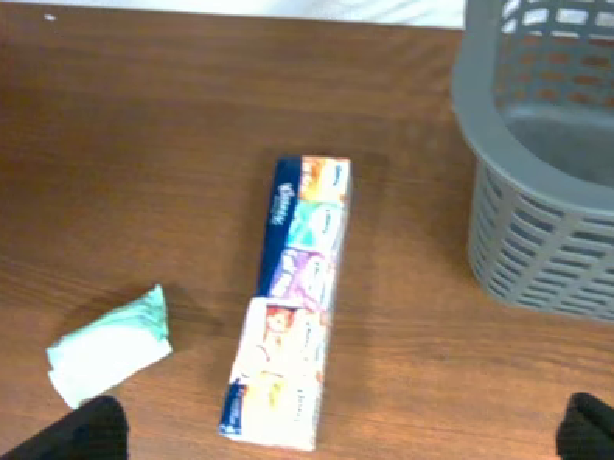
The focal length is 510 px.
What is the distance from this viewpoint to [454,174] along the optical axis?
0.54 meters

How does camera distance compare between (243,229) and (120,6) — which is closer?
(243,229)

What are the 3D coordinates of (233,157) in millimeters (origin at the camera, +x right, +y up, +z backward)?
(-81, 81, -587)

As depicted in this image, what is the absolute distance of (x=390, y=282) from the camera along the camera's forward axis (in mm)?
493

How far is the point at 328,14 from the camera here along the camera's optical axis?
0.66 m

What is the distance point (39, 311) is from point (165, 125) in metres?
0.25

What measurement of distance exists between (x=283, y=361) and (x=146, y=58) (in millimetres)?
458

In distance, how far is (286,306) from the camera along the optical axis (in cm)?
43.5

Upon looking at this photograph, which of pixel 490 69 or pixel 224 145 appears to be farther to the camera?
pixel 224 145

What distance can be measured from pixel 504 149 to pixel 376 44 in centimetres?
46.0

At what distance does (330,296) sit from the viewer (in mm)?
464

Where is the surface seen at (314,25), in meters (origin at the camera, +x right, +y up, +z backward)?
(0.012, 0.265, -0.665)

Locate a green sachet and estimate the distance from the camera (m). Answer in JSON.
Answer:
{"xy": [111, 345], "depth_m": 0.467}

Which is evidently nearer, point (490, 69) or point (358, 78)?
point (490, 69)

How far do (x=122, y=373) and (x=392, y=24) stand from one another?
51.4 centimetres

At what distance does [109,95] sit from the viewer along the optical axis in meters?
0.66

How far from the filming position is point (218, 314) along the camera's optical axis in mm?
505

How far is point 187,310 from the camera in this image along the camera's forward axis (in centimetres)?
51.3
